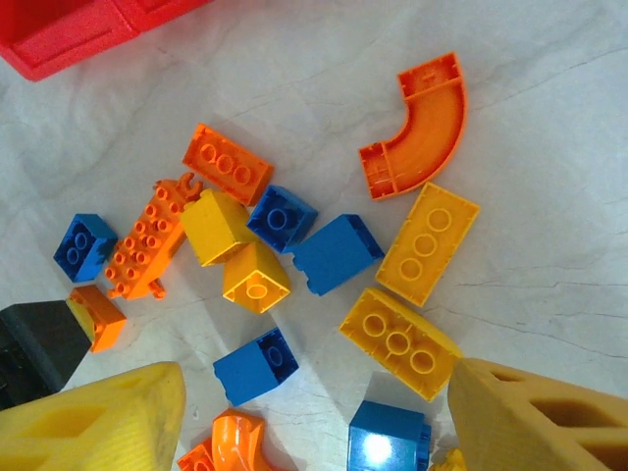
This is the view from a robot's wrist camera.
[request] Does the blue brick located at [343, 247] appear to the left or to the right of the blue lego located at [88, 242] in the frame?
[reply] right
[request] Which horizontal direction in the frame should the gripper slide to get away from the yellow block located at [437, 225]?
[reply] left
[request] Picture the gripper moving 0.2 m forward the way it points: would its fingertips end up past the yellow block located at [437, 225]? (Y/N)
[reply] Y
